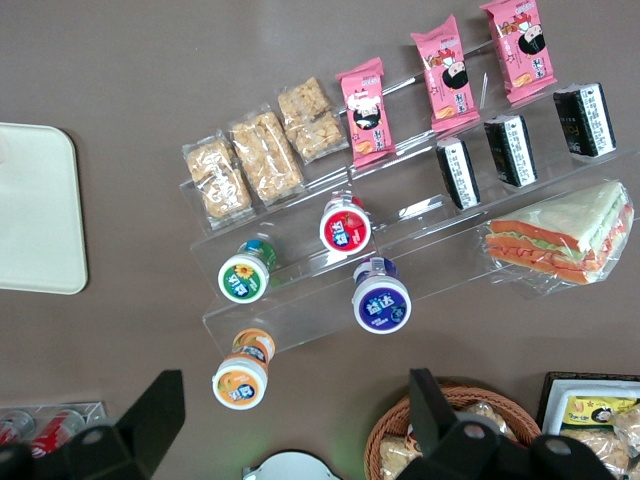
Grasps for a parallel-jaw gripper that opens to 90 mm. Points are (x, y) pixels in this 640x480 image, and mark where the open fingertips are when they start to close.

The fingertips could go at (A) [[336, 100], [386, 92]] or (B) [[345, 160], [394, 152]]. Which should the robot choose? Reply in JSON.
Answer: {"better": "A", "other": "slips"}

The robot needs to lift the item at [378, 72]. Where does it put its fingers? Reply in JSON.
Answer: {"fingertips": [[340, 124], [392, 114]]}

